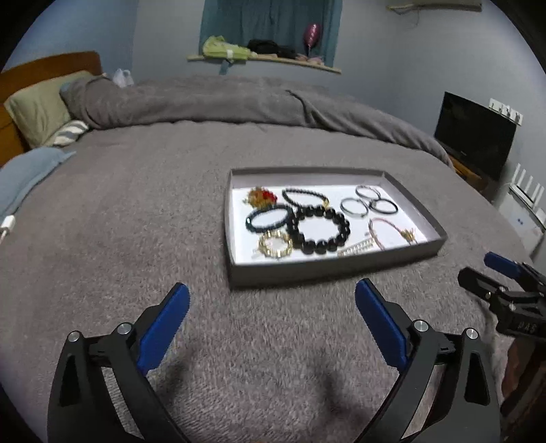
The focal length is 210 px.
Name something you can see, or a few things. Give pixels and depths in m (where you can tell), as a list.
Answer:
- large dark bead bracelet (321, 227)
- gold chain (275, 244)
- pink cord bracelet (389, 232)
- dark TV (474, 136)
- grey blanket (119, 222): 0.238 m
- red charm (262, 197): 0.300 m

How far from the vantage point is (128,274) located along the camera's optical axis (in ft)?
0.60

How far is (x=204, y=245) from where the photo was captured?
231 millimetres

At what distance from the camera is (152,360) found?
0.06 m

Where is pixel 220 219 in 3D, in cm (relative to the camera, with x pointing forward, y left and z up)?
(26.8, 6.9, 0.8)

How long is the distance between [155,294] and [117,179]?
292 millimetres

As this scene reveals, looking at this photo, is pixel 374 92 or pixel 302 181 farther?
pixel 374 92

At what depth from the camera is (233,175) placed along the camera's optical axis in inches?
12.44

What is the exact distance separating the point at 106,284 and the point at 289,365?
19.8cm

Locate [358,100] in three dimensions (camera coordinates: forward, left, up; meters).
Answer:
(1.093, -0.542, 0.798)

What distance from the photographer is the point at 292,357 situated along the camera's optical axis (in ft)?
0.46

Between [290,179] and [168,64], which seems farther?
[168,64]

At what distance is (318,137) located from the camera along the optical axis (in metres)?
0.59

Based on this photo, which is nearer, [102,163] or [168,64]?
[102,163]

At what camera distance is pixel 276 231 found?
0.832ft

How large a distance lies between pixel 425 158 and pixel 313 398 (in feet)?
2.84

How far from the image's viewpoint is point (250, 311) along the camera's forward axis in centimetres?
17.3

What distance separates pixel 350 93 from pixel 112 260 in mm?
2570
